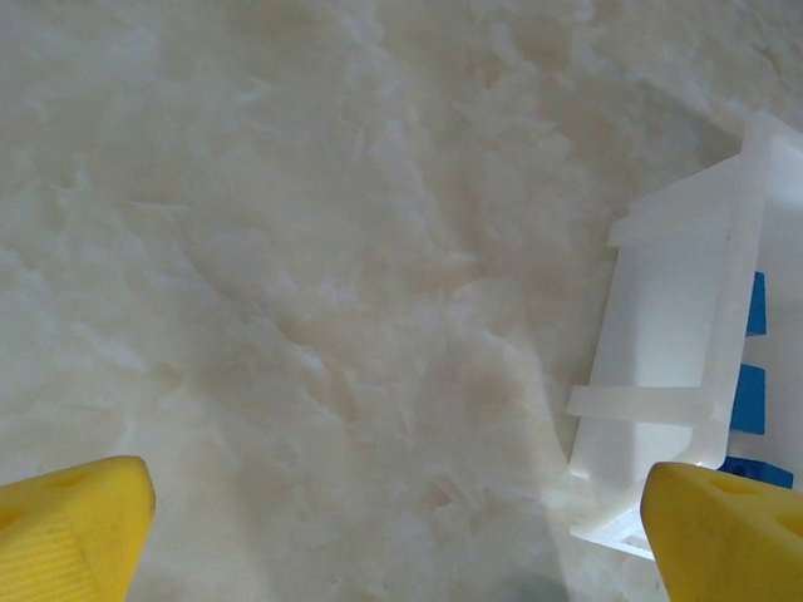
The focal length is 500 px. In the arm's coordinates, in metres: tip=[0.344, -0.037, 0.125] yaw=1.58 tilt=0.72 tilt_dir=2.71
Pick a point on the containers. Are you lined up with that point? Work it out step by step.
Containers: pixel (671, 339)
Spot straight below the gripper: (298, 439)
Offset right in the image ≈ 0.137 m
Offset up in the image ≈ 0.040 m
Image right, in the arm's axes = (cos(yaw), sin(yaw)) = (cos(1.58), sin(1.58)) = (-0.009, 1.000)
Image up, in the arm's axes = (-sin(yaw), cos(yaw)) = (-1.000, -0.009)
Move = offset right · image right + offset up · image up = 0.137 · (-0.009, 1.000) + 0.040 · (-1.000, -0.009) = (-0.041, 0.137) m
Goal = tip + move = (0.344, -0.037) + (-0.041, 0.137) = (0.303, 0.100) m
Distance to move = √((-0.041)² + 0.137²) = 0.143 m
Lined up (within 0.02 m)? 0.143 ≥ 0.02, so no
